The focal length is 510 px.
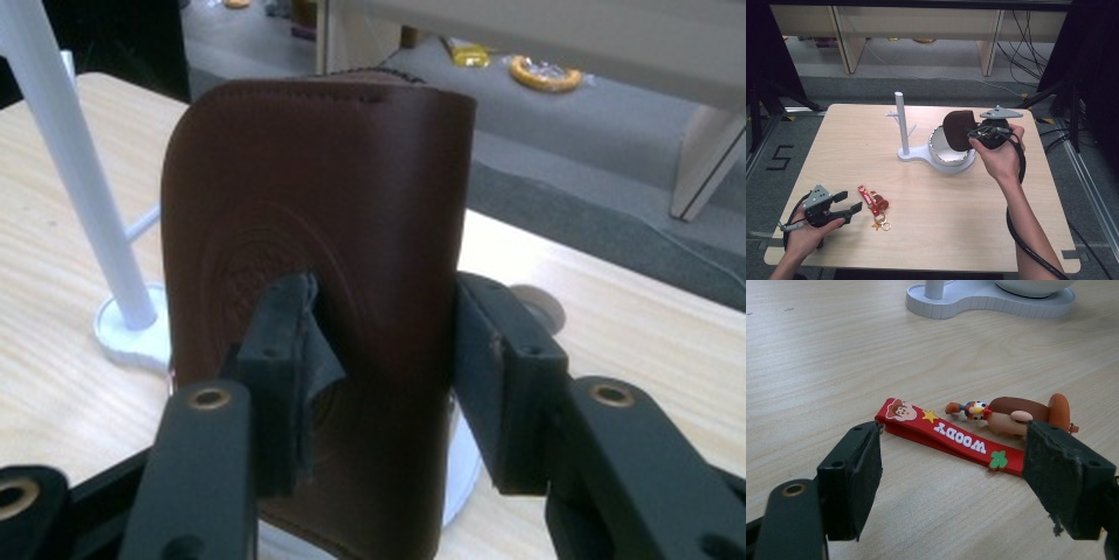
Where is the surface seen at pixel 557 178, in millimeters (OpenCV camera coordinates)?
(618, -341, 1750)

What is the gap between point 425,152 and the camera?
0.285 ft

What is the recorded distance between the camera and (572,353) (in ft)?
1.19

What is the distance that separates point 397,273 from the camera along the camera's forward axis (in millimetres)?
90

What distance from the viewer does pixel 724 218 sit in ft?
5.46

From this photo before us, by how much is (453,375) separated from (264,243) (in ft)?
0.15

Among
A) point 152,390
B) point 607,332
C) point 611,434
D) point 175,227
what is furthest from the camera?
point 607,332

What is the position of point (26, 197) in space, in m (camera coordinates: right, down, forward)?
(-0.294, -0.070, 0.407)

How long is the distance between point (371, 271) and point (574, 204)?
1709mm

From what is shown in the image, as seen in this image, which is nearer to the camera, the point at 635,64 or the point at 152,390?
the point at 152,390

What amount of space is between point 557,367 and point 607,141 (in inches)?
83.50

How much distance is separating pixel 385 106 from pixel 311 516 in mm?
88

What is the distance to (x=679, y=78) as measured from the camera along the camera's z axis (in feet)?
4.65

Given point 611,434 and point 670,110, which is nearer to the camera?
point 611,434

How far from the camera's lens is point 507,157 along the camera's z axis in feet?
5.93

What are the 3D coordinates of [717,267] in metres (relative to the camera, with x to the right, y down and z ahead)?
(0.971, -0.036, 1.507)

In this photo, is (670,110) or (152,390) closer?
(152,390)

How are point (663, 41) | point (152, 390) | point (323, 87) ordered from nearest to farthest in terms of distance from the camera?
point (323, 87)
point (152, 390)
point (663, 41)

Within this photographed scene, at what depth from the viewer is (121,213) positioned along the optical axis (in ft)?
1.33

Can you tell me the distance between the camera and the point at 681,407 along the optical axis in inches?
13.48

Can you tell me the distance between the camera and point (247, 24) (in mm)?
2414

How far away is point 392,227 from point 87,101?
0.56m

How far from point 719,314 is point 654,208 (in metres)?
1.45
